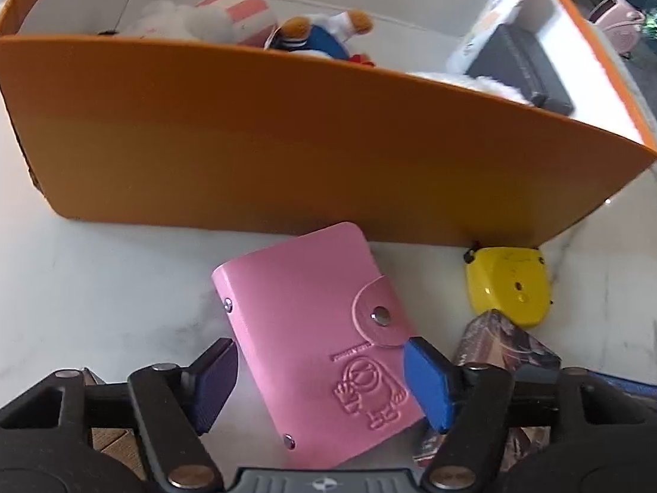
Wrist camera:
Which is the more compact object in reality, the orange box at [148, 132] or the pink card wallet?
pink card wallet
For the orange box at [148, 132] to reach the pink card wallet, which vertical direction in the image does it need to move?
down
Judging by the photo, is the pink card wallet more to the left or more to the right than the orange box at [148, 132]?
right
